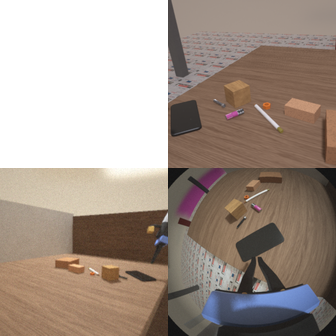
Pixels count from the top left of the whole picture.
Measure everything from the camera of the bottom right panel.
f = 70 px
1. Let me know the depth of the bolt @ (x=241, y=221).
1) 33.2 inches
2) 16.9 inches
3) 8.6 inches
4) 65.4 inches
3
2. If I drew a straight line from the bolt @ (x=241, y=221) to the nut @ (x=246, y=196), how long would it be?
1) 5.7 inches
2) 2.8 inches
1
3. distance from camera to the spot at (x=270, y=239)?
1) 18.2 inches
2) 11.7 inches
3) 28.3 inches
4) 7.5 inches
4
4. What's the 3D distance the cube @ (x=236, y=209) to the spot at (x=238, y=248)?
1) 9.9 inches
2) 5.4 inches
2
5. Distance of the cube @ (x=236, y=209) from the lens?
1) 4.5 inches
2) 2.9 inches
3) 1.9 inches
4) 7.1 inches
4
